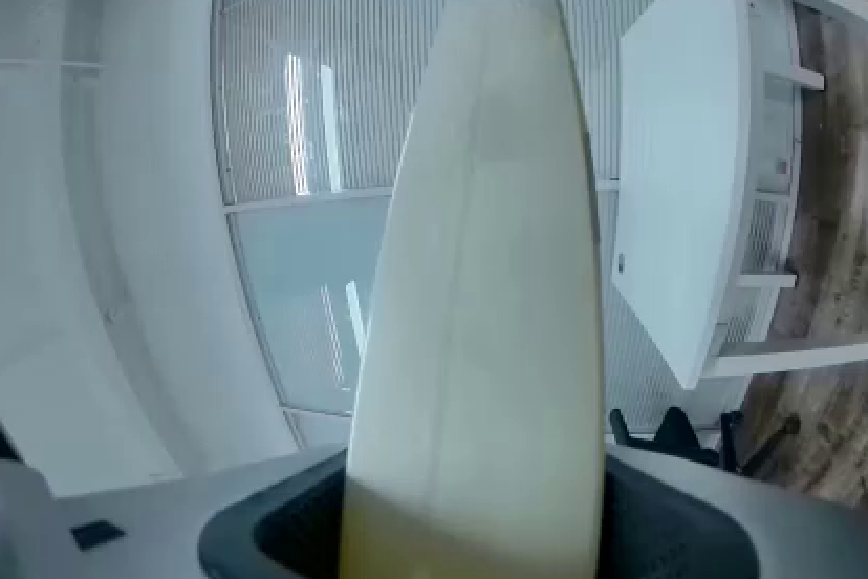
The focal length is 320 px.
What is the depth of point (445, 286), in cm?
9.6
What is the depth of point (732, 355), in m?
0.50
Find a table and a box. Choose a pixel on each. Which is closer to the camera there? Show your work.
Table: at (697, 156), depth ≈ 46.3 cm
Box: at (487, 286), depth ≈ 9.4 cm
Depths: 9.4 < 46.3
Closer to the camera: box
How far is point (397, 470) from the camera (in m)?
0.07
